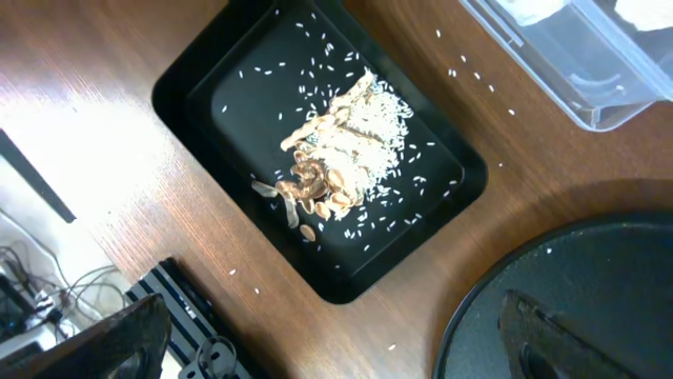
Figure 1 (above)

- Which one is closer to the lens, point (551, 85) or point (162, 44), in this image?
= point (551, 85)
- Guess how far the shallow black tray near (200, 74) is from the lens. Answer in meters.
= 0.338
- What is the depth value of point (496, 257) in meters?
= 0.327
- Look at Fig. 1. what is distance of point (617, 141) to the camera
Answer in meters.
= 0.304
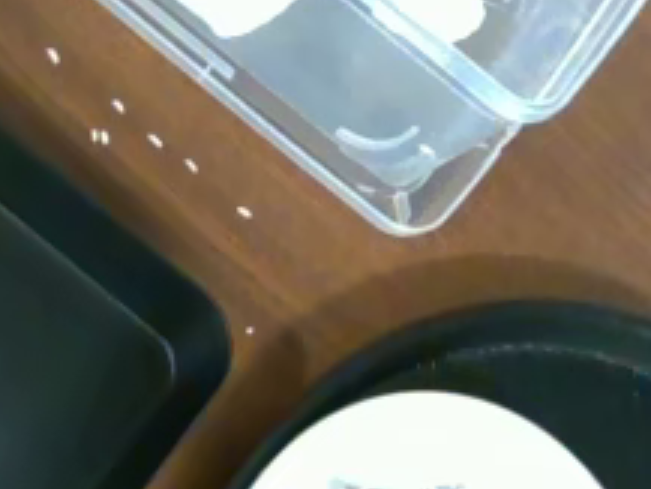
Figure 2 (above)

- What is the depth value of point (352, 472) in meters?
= 0.367
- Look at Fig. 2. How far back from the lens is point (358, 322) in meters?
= 0.404
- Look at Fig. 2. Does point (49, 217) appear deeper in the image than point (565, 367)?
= No.
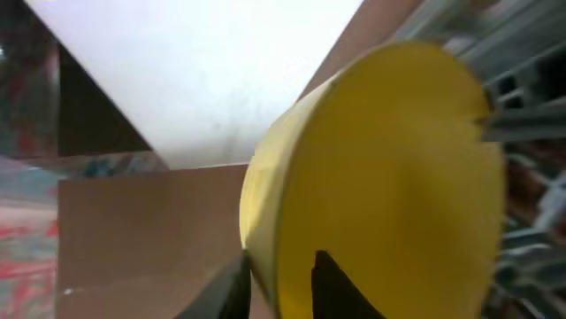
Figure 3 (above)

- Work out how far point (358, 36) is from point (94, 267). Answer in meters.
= 1.169
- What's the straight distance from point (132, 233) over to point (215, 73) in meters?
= 0.858
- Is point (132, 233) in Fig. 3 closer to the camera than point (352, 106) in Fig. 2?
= No.
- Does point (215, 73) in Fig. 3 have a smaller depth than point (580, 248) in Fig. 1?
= No.
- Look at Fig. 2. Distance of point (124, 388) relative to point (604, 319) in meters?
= 0.208
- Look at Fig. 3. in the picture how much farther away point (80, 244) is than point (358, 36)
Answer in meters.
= 0.674
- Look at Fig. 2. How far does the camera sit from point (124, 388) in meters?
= 0.354
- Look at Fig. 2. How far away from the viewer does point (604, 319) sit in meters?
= 0.430
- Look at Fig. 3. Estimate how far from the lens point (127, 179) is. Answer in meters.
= 1.119
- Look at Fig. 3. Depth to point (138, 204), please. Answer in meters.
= 1.111
